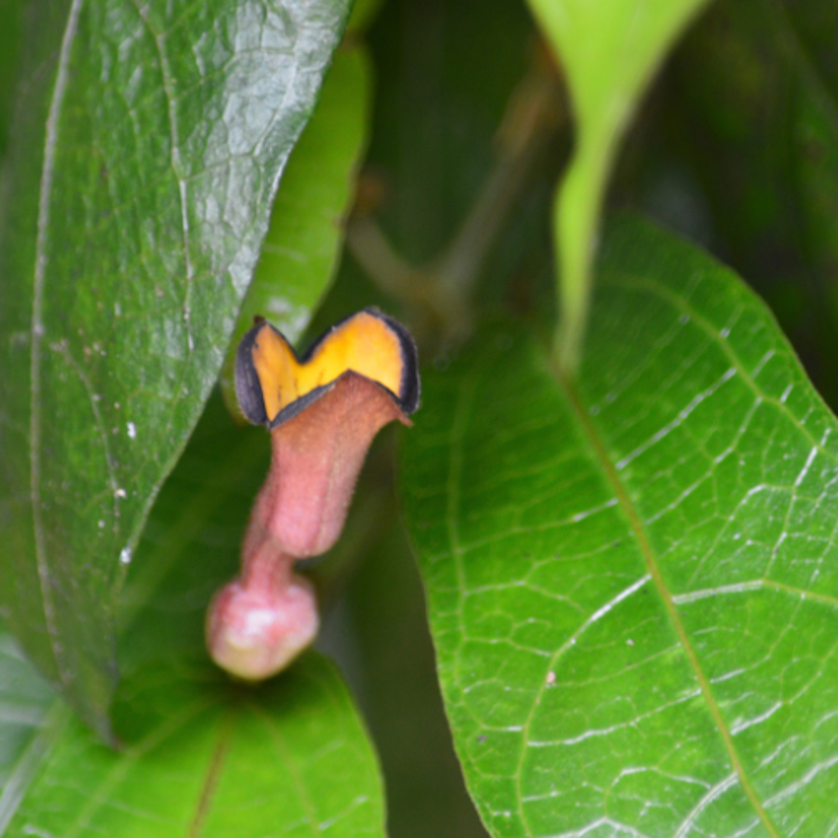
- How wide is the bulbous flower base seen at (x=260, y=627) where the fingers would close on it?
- 0.5 in
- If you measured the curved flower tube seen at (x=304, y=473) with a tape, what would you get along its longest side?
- 1.5 in
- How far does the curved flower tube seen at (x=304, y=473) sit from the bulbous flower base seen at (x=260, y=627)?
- 0.9 in
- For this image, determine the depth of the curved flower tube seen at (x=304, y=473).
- 5.8 in
